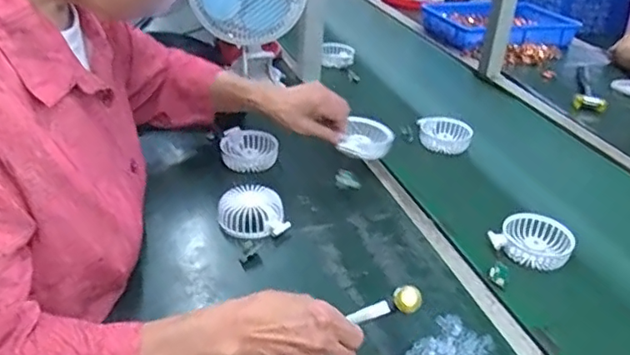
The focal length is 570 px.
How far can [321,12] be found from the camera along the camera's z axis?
3.576 ft

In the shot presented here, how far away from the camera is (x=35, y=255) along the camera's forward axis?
0.509 meters

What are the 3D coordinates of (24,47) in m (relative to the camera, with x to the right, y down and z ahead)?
(-0.256, -0.114, 0.506)

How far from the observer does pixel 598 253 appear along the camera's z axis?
38.29 inches

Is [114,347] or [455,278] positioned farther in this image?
[455,278]

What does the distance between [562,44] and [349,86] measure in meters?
0.616

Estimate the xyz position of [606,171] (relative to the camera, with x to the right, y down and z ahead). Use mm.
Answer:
(499, -11, 984)

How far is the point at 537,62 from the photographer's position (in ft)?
4.383

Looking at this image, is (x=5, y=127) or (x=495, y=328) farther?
(x=495, y=328)

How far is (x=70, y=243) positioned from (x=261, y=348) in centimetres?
19.8

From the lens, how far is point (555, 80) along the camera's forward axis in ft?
4.224

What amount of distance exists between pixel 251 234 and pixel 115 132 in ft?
0.709

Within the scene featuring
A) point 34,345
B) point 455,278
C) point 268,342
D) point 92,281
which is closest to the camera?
point 34,345

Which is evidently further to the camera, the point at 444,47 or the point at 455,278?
the point at 444,47

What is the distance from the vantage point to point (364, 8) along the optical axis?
171.3 cm

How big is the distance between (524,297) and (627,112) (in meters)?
0.707

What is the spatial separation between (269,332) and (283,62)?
2.834 feet

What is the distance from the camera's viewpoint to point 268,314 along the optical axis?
51.4 centimetres

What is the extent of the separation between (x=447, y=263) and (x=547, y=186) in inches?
17.04

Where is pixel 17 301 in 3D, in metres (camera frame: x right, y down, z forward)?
(-0.240, 0.100, 0.464)

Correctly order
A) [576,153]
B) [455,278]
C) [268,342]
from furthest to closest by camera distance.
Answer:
[576,153] > [455,278] > [268,342]

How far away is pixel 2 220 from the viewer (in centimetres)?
46.6

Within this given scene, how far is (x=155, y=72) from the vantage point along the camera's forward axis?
2.775ft
